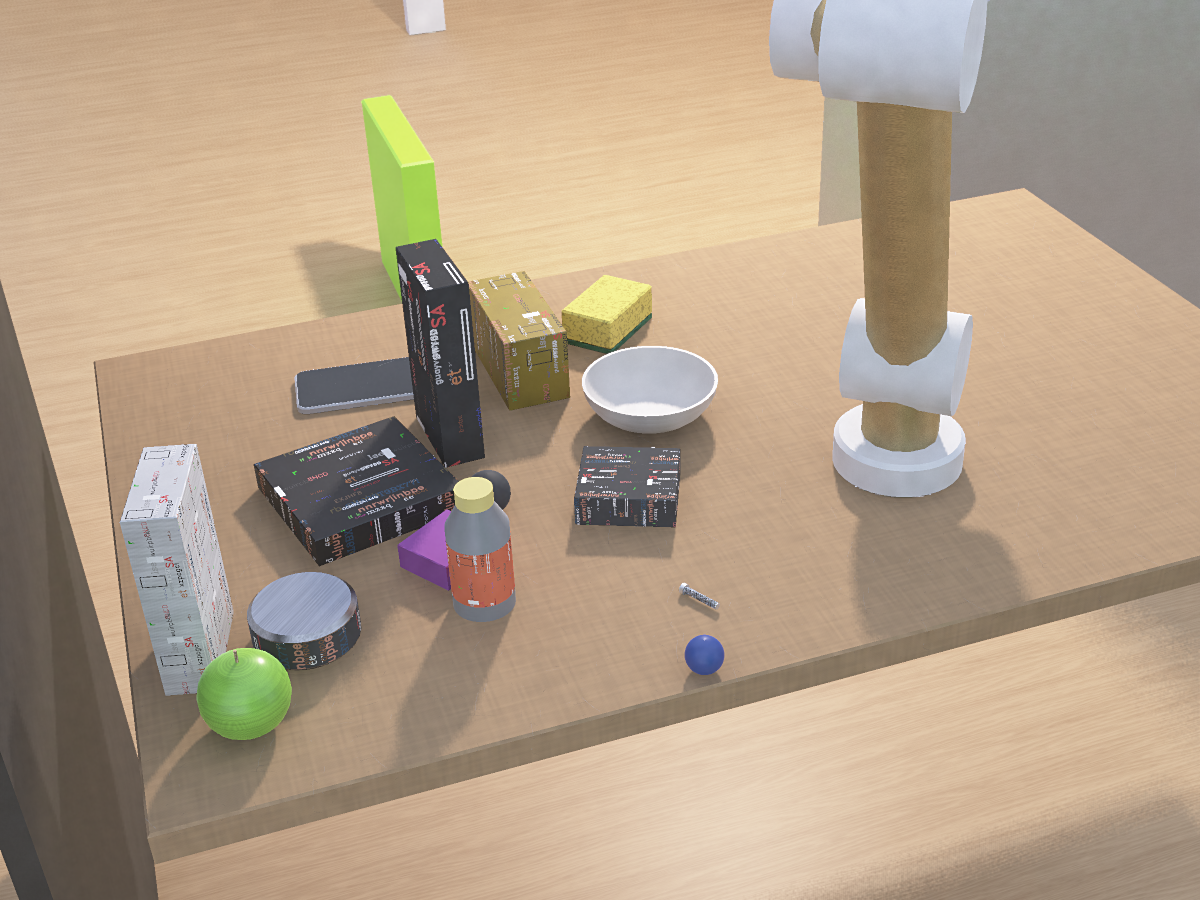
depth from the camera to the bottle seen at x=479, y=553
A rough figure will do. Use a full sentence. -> The distance between the lens and the bottle seen at x=479, y=553 is 4 ft.
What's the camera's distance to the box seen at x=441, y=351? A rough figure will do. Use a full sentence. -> The distance between the camera and the box seen at x=441, y=351 comes out to 4 ft.
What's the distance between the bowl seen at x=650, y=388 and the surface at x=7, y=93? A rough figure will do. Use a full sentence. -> The 3D distance between the bowl seen at x=650, y=388 and the surface at x=7, y=93 comes to 10 ft.
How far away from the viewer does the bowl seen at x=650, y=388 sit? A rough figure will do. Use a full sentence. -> Judging by eye, the bowl seen at x=650, y=388 is 5 ft from the camera.
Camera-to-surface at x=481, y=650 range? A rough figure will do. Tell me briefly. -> The depth of the surface at x=481, y=650 is 4 ft.
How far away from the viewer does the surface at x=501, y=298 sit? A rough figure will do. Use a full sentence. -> From where the picture was taken, the surface at x=501, y=298 is about 5 ft away.
